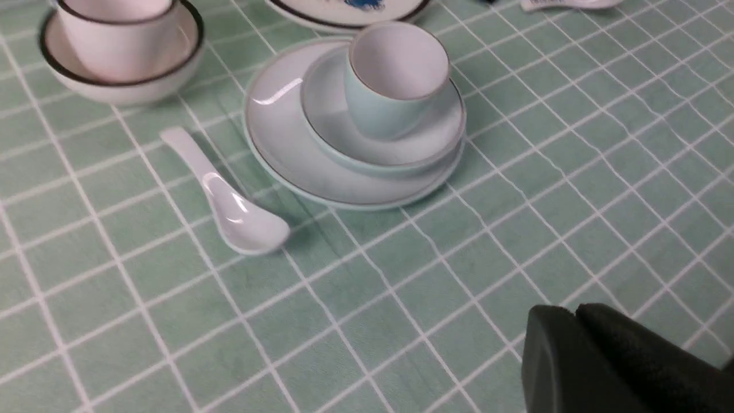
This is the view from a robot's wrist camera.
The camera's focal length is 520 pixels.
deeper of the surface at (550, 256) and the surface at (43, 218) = surface at (550, 256)
